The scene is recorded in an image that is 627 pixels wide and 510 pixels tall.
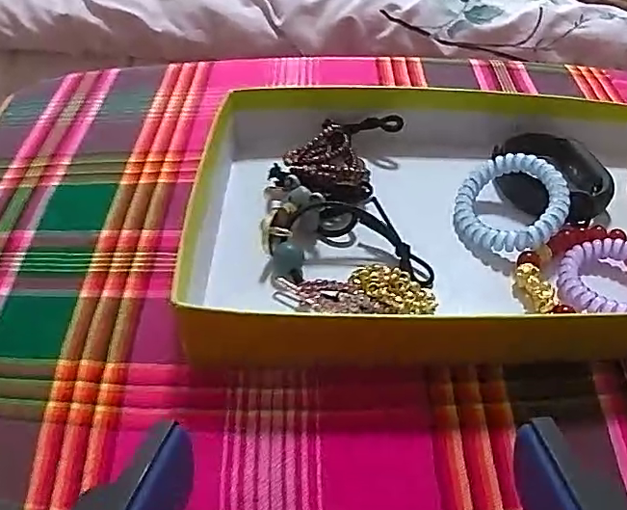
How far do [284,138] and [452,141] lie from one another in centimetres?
9.0

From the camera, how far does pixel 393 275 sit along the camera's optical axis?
0.239m

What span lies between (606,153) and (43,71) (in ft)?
2.012

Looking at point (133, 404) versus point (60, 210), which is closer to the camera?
point (133, 404)

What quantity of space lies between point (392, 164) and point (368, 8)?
38.7 centimetres

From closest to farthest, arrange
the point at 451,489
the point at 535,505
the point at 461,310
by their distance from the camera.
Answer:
the point at 535,505, the point at 451,489, the point at 461,310

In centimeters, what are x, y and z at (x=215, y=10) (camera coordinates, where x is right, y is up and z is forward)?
(-11.3, 27.4, 62.0)

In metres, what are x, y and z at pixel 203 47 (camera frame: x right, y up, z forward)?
(-0.126, 0.233, 0.632)

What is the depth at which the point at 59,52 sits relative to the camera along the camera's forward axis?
0.623 m

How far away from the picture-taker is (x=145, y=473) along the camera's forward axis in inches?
3.84

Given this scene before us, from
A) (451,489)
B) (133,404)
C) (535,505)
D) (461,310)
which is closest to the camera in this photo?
(535,505)

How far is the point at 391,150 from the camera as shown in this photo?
31.0 cm

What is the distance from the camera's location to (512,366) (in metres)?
0.216

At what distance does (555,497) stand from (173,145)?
0.281 meters

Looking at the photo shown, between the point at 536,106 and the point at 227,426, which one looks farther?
the point at 536,106

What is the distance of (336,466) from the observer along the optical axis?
188 millimetres

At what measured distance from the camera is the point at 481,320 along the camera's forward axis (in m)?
0.191

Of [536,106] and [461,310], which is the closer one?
[461,310]

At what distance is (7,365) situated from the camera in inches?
8.47

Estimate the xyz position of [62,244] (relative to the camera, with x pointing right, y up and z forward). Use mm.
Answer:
(-120, 6, 265)

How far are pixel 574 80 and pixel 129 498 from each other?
0.402 meters

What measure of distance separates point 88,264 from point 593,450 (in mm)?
224

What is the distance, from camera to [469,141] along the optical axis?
1.017ft
